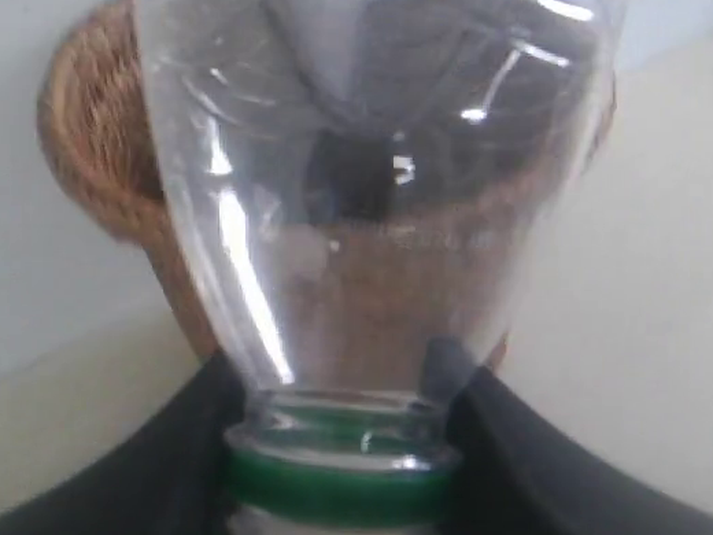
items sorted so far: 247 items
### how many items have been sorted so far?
247 items have been sorted so far.

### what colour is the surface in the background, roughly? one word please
white

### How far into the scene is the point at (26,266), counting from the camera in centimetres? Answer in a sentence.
The estimated depth of the point at (26,266) from the camera is 44.3 cm.

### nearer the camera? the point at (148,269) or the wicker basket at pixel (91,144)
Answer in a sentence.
Looking at the point at (148,269) and the wicker basket at pixel (91,144), the camera sits closer to the wicker basket at pixel (91,144).

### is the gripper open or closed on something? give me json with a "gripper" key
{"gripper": "closed"}

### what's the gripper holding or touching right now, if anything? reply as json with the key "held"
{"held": "clear plastic bottle with a green cap"}

